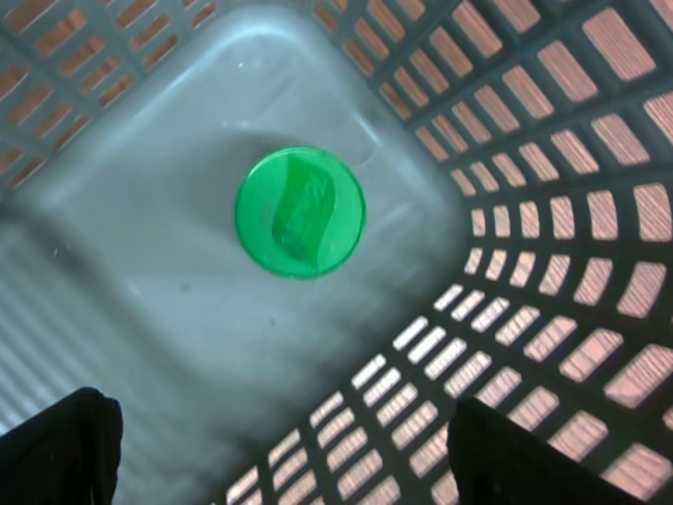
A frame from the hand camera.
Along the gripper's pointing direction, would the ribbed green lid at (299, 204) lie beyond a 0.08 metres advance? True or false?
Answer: True.
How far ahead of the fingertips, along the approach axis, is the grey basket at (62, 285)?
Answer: About 188 millimetres.
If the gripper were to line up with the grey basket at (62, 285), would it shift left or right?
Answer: Left.
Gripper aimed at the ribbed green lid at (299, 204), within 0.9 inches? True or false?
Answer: True.
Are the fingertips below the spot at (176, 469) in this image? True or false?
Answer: False.
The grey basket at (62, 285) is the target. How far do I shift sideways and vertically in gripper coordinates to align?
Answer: 145 millimetres left; 78 millimetres down.
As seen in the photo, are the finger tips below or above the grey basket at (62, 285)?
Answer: Below.
